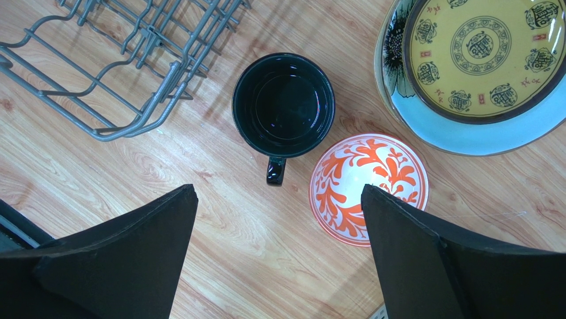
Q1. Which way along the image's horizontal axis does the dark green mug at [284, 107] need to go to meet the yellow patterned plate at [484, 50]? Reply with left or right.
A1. right

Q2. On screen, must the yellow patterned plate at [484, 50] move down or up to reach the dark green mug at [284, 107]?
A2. down

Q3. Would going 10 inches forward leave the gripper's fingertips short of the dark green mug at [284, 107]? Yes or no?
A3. No

